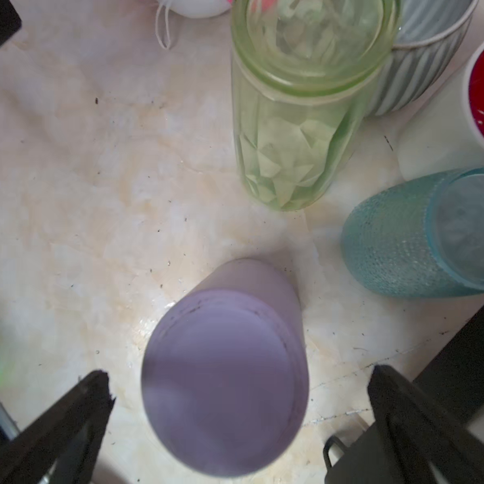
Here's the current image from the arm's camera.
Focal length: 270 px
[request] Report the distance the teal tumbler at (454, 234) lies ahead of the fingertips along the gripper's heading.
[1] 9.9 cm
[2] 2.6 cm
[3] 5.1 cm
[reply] [3]
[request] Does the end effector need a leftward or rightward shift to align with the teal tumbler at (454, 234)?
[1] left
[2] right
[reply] [2]
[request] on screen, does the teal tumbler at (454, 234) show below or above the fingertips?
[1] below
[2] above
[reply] [2]
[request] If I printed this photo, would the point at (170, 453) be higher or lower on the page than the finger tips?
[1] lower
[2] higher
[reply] [1]
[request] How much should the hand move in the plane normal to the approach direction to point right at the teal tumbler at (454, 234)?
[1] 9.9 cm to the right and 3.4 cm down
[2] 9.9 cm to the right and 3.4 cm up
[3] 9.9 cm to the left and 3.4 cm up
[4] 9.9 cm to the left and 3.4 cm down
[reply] [2]
